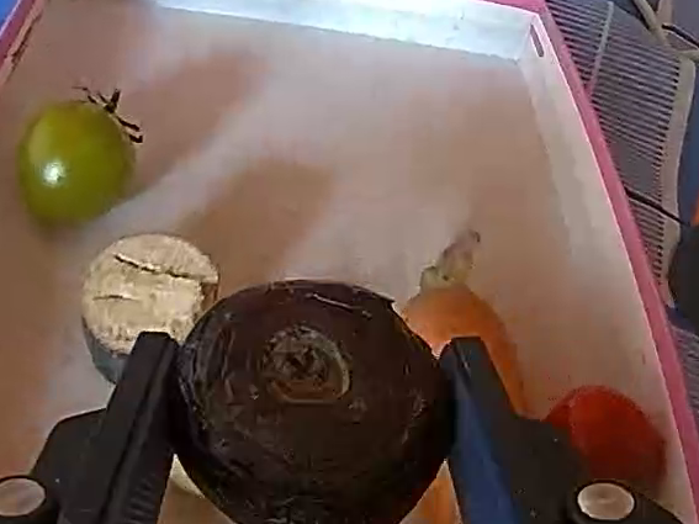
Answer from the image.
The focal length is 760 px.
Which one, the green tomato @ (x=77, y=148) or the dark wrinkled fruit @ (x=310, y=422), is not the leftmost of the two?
the dark wrinkled fruit
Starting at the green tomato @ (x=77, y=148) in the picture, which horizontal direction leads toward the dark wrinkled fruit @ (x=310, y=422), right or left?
right
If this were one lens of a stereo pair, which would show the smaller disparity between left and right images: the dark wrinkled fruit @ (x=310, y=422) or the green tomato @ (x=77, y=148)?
the green tomato
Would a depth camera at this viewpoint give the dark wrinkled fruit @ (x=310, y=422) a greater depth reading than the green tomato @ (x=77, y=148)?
no
